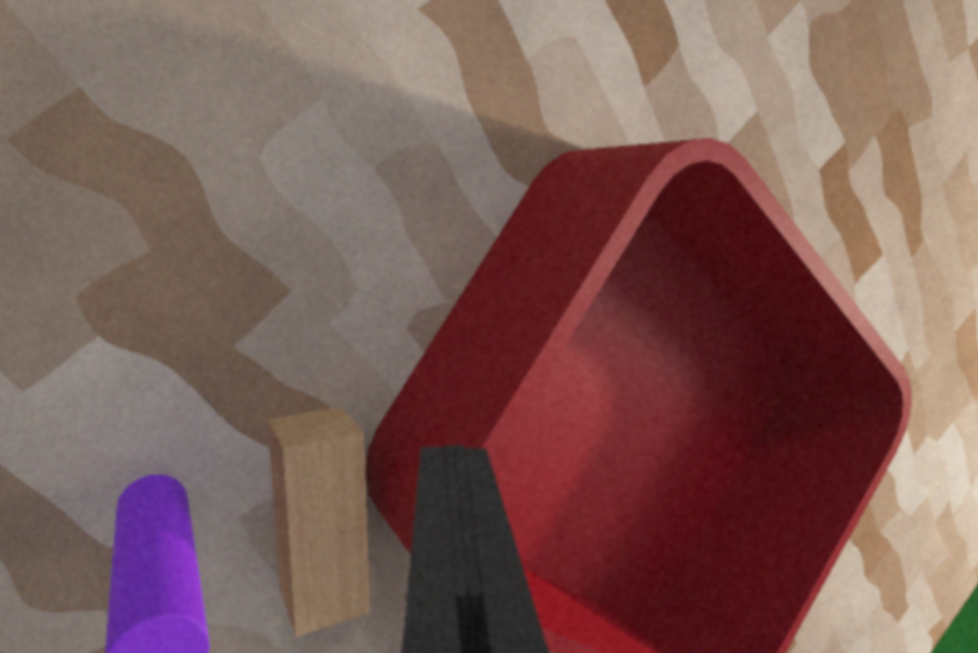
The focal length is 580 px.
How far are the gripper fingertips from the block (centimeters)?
11.2
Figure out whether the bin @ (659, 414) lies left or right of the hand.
right
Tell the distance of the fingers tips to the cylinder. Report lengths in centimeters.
9.0
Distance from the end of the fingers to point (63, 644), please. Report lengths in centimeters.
18.6
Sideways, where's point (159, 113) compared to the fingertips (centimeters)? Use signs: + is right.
-9.2
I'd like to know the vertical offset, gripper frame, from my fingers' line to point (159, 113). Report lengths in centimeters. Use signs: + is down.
-6.2
